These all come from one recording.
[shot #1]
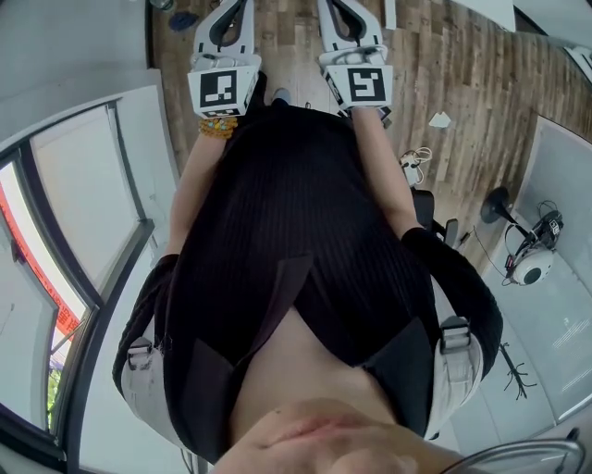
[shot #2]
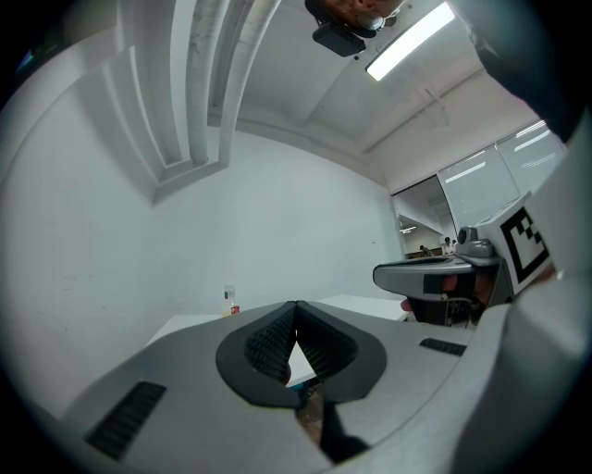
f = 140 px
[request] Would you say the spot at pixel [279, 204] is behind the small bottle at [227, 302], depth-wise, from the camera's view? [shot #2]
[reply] yep
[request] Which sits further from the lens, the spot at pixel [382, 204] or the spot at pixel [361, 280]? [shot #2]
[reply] the spot at pixel [382, 204]
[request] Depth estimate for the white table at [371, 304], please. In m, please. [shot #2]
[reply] ~0.7m
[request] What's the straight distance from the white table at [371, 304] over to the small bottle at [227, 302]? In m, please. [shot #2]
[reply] ~0.8m
